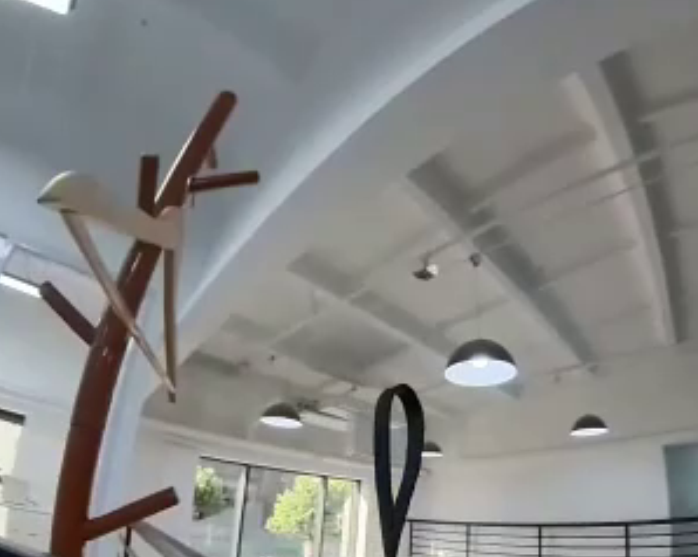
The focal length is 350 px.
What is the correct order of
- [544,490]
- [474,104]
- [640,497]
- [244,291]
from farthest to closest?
[544,490] > [640,497] > [244,291] > [474,104]

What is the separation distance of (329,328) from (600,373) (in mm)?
4316

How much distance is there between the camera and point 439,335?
4.64 metres

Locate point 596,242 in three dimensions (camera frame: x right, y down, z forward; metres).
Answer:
(2.439, -0.498, 3.167)

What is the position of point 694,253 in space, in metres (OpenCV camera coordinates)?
(3.573, -0.534, 2.848)

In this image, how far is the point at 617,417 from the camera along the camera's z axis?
410.7cm

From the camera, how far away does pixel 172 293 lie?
16.41 inches

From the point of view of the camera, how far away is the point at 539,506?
4356 mm

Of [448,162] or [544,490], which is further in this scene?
[544,490]

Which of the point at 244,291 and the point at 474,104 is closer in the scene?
the point at 474,104

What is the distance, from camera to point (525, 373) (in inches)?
200.07

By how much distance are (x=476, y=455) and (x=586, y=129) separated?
17.756 feet

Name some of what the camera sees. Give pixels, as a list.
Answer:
- strap (397, 459)

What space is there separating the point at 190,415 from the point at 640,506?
22.256 feet

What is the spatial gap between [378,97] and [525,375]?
5305 millimetres

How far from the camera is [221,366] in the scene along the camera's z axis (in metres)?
5.24

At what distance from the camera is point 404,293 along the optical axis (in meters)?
4.03

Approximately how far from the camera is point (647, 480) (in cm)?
346.5
